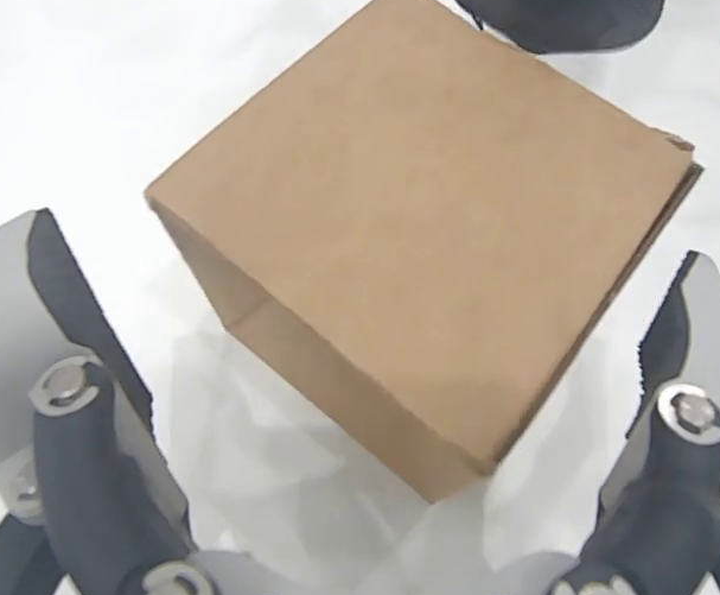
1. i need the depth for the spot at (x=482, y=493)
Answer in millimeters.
Looks like 162 millimeters.
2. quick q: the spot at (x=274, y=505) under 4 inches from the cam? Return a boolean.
false
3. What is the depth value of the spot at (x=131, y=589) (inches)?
Roughly 2.4 inches.
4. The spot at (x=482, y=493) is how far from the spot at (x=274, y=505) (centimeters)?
About 5.7 centimeters.
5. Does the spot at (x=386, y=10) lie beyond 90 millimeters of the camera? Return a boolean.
true
